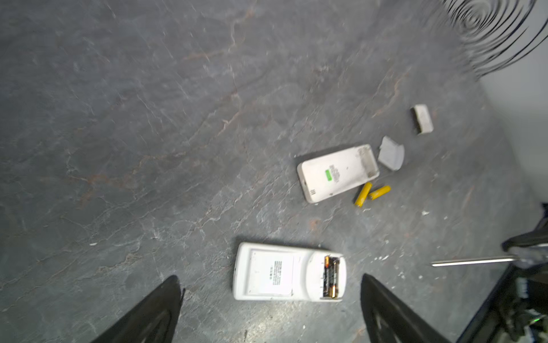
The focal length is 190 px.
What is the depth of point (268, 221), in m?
0.248
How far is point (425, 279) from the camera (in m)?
0.318
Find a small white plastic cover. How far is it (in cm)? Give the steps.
Location: (392, 151)
Edge pixels: (380, 147), (403, 161)
Size in the image = sqrt((403 - 380)^2 + (161 - 147)^2) = 27 px
Actual size: about 5.0 cm
Depth = focal length * actual size / size in the image = 190 * 5.0 / 27 = 35.2 cm
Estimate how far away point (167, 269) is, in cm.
20.2
